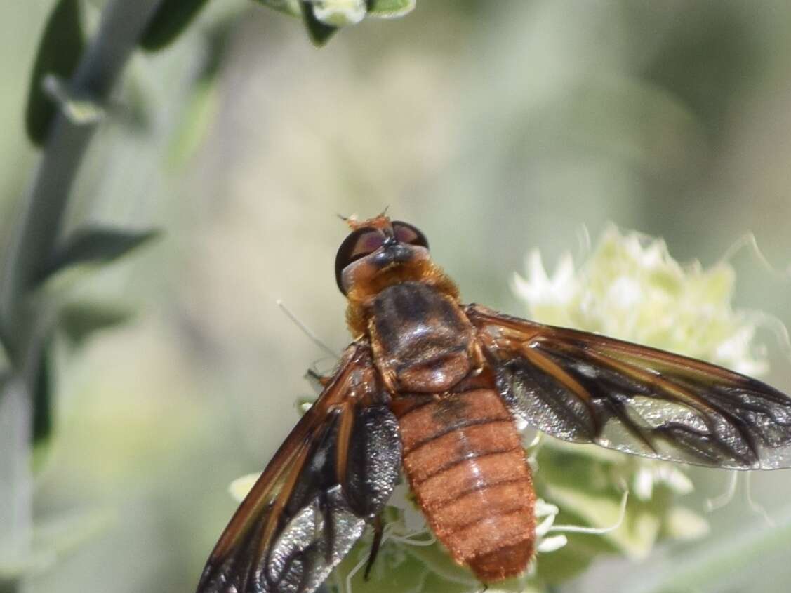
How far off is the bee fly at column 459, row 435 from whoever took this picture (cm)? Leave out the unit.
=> 7.3
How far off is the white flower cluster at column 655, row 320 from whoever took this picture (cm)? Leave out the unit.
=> 8.3
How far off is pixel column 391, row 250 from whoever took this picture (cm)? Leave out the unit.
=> 8.1
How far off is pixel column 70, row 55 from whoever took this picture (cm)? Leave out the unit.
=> 7.1
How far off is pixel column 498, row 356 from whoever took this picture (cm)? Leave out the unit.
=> 8.0
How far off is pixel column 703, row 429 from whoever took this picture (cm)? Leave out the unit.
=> 7.6
